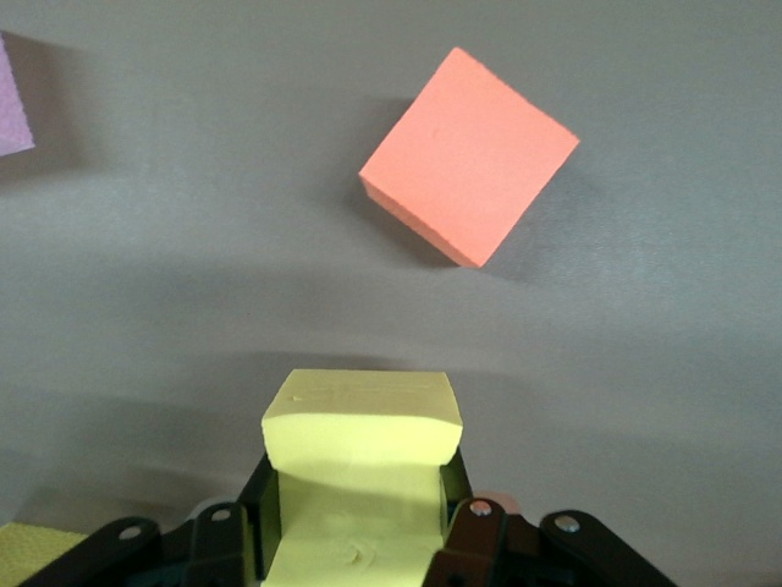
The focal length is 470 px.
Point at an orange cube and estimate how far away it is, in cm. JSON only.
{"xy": [468, 158], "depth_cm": 17.8}
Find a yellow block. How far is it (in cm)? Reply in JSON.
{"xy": [359, 440], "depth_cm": 14.0}
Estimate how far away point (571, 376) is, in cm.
24.6
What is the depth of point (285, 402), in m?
0.149
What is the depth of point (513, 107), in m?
0.176
